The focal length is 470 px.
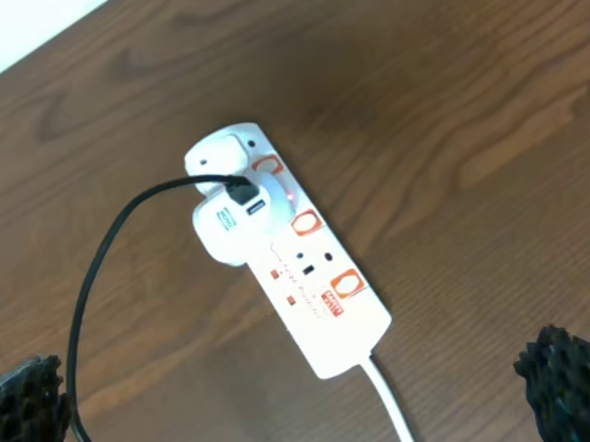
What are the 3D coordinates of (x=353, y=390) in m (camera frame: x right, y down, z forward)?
(0.042, 0.123, 0.342)

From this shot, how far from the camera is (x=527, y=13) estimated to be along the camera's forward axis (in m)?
0.39

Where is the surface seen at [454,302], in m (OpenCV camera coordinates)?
(0.116, 0.059, 0.346)

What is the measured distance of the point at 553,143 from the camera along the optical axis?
0.36 meters

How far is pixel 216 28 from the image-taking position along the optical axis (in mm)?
435

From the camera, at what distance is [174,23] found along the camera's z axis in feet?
1.46

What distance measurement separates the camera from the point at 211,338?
0.37 metres

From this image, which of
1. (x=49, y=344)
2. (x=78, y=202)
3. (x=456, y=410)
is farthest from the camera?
(x=78, y=202)

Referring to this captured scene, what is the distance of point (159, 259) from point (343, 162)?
17.2 centimetres

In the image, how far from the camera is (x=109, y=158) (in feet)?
1.38

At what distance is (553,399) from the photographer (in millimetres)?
79

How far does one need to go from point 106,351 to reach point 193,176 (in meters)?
0.16

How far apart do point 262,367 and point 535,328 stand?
0.647ft

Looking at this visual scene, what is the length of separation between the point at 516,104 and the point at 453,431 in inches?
9.81

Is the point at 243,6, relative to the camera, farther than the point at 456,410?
Yes

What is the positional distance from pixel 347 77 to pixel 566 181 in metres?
0.19

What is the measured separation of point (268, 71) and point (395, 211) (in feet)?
0.55

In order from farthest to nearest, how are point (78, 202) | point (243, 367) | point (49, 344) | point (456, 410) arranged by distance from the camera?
point (78, 202), point (49, 344), point (243, 367), point (456, 410)

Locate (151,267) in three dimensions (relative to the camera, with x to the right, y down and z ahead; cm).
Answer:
(-12.1, 3.9, 38.9)

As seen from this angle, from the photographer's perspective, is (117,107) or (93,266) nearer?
(93,266)

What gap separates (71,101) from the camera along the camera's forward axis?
0.44 metres

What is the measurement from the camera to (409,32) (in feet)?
1.32

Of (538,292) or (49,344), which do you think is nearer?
(538,292)
